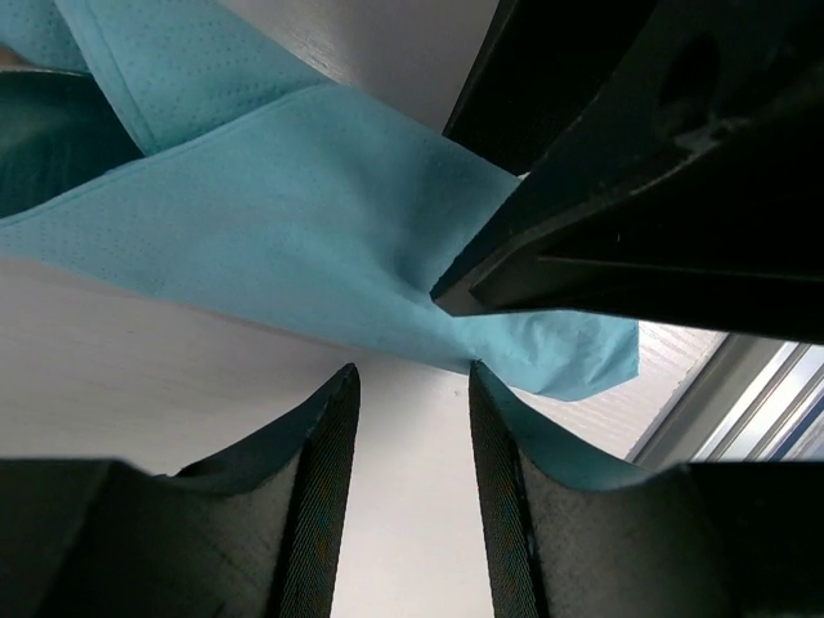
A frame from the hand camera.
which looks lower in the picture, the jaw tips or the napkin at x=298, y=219 the jaw tips
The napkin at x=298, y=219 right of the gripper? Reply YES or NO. NO
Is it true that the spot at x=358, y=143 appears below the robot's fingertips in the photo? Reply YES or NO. NO
